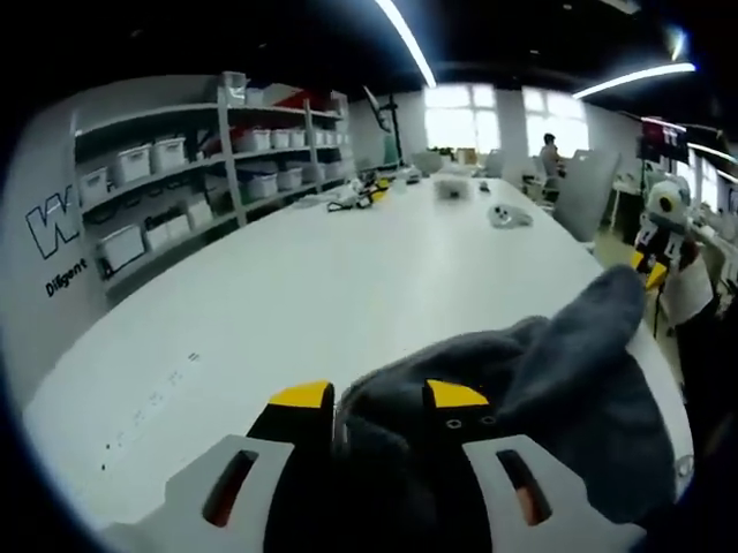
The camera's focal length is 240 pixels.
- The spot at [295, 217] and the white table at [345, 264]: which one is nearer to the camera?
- The white table at [345, 264] is closer to the camera.
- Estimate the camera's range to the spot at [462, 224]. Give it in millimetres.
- The depth is 586 mm.
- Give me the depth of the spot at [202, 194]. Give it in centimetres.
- Roughly 195.5 cm.
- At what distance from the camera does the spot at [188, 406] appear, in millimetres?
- Close to 179 mm.
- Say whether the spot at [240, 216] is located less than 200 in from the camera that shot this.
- Yes
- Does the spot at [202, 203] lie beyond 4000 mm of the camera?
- No
